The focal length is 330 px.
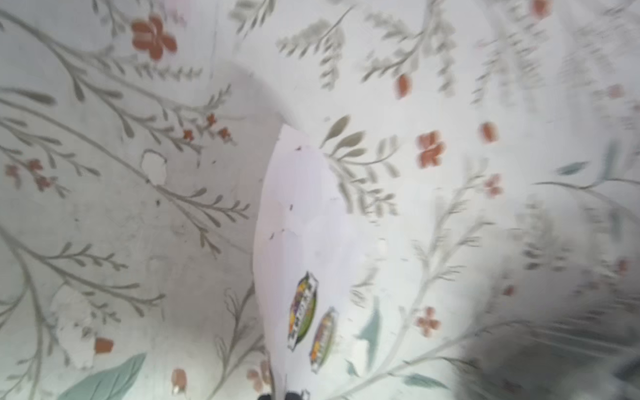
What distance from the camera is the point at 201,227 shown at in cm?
11.9

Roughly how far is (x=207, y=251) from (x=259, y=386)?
5.7 centimetres

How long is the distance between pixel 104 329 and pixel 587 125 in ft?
0.86

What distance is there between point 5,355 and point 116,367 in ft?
0.11

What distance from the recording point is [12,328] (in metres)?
0.09

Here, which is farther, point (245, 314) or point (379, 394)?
point (379, 394)

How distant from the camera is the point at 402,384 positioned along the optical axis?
0.16 meters

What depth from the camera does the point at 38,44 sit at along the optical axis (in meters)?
0.10

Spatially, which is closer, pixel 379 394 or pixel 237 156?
pixel 237 156

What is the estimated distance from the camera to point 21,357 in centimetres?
9.5

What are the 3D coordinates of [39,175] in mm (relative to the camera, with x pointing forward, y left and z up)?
(98, 90, 7)

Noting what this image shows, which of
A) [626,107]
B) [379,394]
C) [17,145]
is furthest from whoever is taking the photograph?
[626,107]

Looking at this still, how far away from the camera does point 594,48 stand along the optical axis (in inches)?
8.26

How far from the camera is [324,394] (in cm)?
14.0

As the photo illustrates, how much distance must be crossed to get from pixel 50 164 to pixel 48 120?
13 mm

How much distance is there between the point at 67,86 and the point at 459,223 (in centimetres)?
17.2

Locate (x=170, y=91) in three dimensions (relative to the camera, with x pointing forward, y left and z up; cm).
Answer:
(11.5, 5.4, 3.6)

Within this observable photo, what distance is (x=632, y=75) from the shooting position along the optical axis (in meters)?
0.23

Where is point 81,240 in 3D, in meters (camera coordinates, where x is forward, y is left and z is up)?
(0.103, 0.081, -0.013)

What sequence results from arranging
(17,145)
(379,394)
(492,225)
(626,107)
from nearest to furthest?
(17,145) < (379,394) < (492,225) < (626,107)

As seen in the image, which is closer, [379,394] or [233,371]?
[233,371]

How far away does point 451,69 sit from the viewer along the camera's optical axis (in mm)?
167

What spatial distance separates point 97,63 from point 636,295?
1.048 feet
